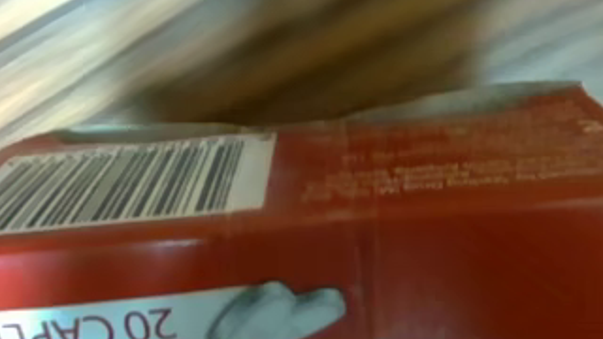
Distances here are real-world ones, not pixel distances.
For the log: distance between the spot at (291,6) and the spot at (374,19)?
~0.5 in
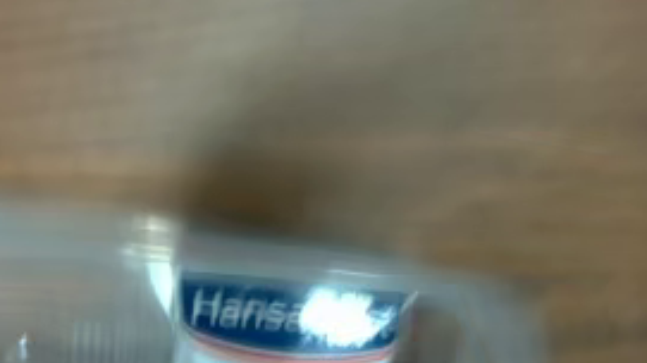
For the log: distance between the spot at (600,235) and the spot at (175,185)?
~6.2 in
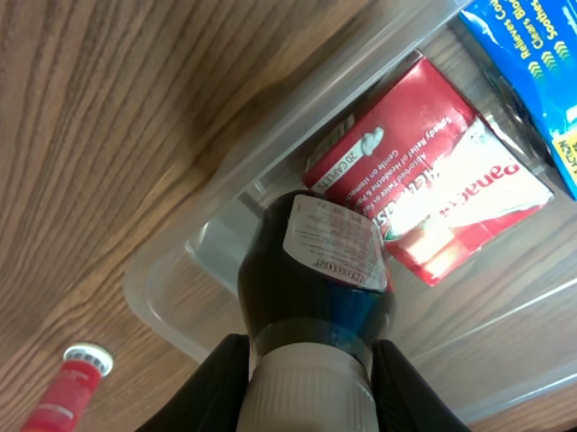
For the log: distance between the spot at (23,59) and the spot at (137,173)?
~2.8 in
